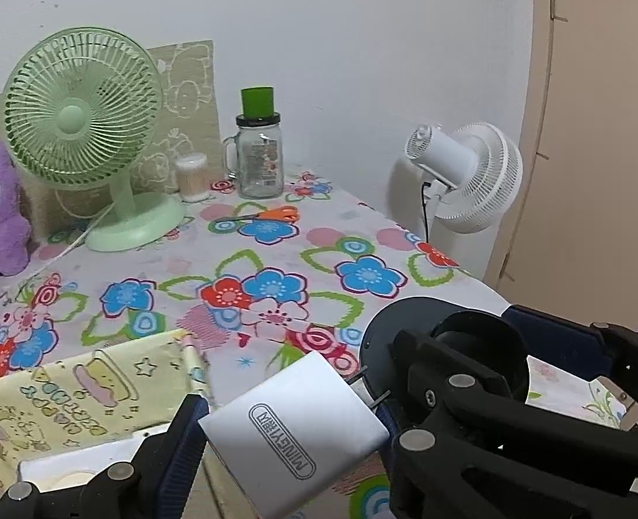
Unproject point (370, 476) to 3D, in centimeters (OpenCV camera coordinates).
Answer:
(4.0, 15.1, 22.0)

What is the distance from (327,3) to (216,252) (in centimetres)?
56.9

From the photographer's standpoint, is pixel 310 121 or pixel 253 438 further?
pixel 310 121

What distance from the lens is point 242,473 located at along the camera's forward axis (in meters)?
0.082

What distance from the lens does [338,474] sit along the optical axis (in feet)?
0.281

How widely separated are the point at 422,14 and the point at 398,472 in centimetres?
96.8

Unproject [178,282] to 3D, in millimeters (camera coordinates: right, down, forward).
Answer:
(-167, 25, 404)

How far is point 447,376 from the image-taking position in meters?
0.093

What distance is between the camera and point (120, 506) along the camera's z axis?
52 mm

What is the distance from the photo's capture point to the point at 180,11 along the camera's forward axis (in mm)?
482

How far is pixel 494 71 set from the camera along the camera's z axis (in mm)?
935

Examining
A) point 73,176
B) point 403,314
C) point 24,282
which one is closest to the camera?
point 403,314

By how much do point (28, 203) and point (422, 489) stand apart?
0.698 m

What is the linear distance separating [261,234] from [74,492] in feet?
1.483

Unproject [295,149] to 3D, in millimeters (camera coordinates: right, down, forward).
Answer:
(-47, -237, 750)

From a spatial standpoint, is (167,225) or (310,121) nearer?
(167,225)

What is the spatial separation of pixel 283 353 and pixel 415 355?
22.2 cm

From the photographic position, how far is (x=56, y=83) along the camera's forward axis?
0.293 meters

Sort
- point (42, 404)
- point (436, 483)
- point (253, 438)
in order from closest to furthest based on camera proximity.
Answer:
point (436, 483)
point (253, 438)
point (42, 404)

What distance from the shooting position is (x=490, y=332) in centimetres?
12.7

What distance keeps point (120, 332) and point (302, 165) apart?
557 millimetres

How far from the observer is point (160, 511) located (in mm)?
57

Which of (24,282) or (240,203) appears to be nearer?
(24,282)
